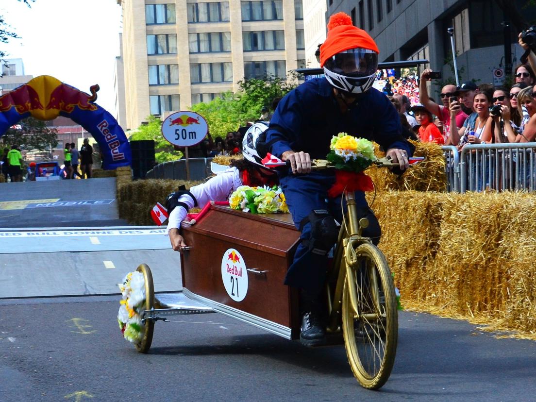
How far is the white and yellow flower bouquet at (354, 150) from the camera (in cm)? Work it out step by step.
Edge pixels: (326, 157), (376, 157)
Physical size ≈ 28.9 cm
Size in pixels = 376 − 326 = 50 px
Focal length ≈ 1920 px
Depth = focal length × physical size / size in pixels = 1920 × 28.9 / 50 = 1109.8 cm
